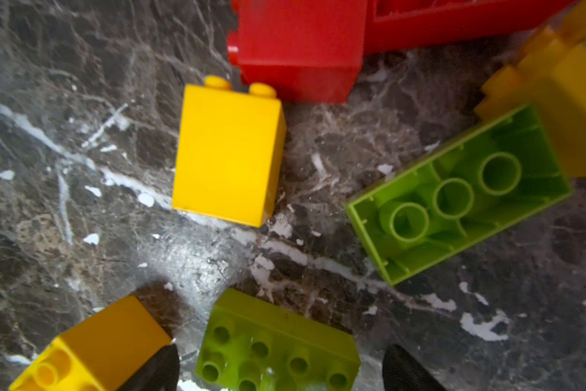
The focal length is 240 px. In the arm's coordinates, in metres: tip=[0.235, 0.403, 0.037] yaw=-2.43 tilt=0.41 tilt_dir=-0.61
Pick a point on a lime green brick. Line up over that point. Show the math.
Lime green brick: pixel (277, 363)
Going straight down, the gripper lands at: (280, 355)
Error right in the image ≈ 0.000 m
Error up in the image ≈ -0.004 m
Image right, in the arm's axes = (cos(yaw), sin(yaw)) = (cos(-2.43), sin(-2.43)) = (-0.757, -0.653)
Image up, in the arm's axes = (-sin(yaw), cos(yaw)) = (0.653, -0.757)
Move = error right × image right + error up × image up = 0.000 × (-0.757, -0.653) + (-0.004) × (0.653, -0.757) = (-0.003, 0.003) m
Target = tip + move = (0.235, 0.403) + (-0.003, 0.003) = (0.232, 0.406) m
Distance to move = √((-0.003)² + 0.003²) = 0.004 m
Lined up already (within 0.02 m)? 0.004 < 0.02, so yes
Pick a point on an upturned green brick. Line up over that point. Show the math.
Upturned green brick: pixel (457, 192)
Going straight down, the gripper lands at: (280, 355)
Error right in the image ≈ 0.064 m
Error up in the image ≈ 0.060 m
Image right, in the arm's axes = (cos(yaw), sin(yaw)) = (cos(-2.43), sin(-2.43)) = (-0.757, -0.653)
Image up, in the arm's axes = (-sin(yaw), cos(yaw)) = (0.653, -0.757)
Move = error right × image right + error up × image up = 0.064 × (-0.757, -0.653) + 0.060 × (0.653, -0.757) = (-0.009, -0.087) m
Target = tip + move = (0.235, 0.403) + (-0.009, -0.087) = (0.226, 0.316) m
Distance to move = √((-0.009)² + (-0.087)²) = 0.087 m
Lined up already (within 0.02 m)? 0.087 ≥ 0.02, so no
